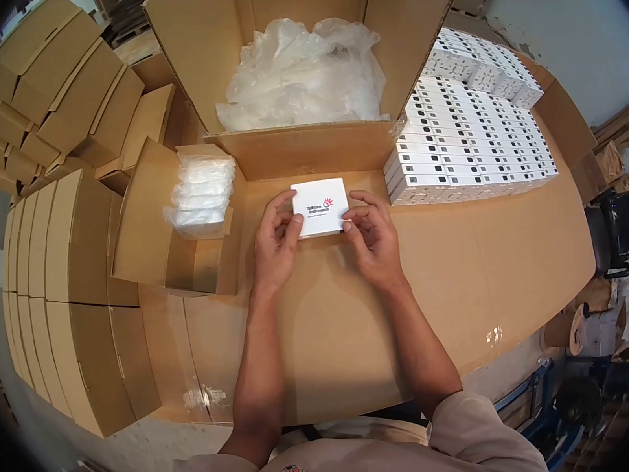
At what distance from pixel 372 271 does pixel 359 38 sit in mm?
441

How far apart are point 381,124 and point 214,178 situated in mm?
264

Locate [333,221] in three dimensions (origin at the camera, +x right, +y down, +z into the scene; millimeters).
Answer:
(29, -22, 359)

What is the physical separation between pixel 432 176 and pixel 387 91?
0.168 meters

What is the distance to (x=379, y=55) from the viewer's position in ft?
1.092

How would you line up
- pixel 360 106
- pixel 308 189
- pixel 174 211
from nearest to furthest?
pixel 174 211
pixel 308 189
pixel 360 106

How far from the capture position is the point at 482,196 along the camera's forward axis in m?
0.441

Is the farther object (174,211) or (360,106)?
(360,106)

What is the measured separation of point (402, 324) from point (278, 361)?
0.651 feet

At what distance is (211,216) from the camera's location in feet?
1.077

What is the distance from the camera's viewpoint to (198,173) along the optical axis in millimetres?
336

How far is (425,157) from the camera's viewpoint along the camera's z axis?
376 mm

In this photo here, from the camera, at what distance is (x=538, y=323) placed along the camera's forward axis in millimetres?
401

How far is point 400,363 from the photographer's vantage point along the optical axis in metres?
0.344

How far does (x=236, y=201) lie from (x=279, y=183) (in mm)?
88

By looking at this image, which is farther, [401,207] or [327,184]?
[401,207]

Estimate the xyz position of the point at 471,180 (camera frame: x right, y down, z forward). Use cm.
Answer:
(29.0, -9.9, 37.1)

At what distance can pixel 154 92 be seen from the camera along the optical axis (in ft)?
1.256

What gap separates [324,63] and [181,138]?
35.5 cm

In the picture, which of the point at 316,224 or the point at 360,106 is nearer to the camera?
the point at 316,224

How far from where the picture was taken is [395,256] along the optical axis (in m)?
0.343

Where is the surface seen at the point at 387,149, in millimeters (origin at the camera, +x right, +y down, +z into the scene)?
(126, -148, 384)

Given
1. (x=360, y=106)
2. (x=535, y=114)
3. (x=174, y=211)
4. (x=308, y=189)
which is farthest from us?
(x=535, y=114)
